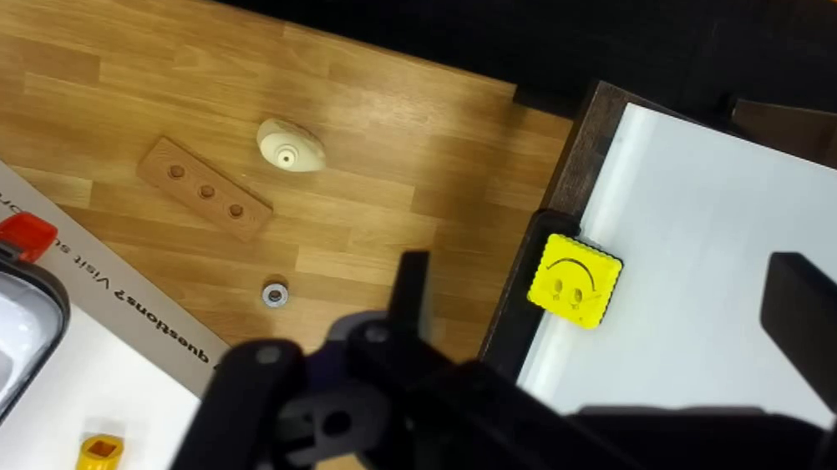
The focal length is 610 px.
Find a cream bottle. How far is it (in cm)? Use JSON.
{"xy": [291, 145], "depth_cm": 49.3}
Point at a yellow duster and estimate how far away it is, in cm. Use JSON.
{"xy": [575, 280], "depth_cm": 41.3}
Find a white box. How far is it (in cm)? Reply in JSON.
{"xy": [139, 389], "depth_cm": 48.7}
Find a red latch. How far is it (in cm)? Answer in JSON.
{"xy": [22, 235], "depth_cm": 41.9}
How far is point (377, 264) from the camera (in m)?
0.625
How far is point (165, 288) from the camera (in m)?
0.576
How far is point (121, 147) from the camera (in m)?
0.535
